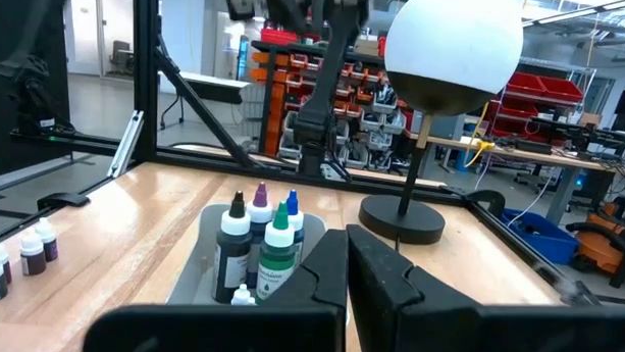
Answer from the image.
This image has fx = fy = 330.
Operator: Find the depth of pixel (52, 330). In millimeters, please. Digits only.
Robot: 283
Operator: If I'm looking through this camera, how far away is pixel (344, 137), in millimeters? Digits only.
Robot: 2306
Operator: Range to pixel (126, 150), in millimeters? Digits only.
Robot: 648
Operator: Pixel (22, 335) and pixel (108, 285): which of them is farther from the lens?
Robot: pixel (108, 285)
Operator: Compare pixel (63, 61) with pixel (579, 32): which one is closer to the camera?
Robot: pixel (63, 61)
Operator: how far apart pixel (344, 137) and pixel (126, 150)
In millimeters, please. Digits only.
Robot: 1771
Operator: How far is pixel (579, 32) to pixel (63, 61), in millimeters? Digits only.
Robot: 5849
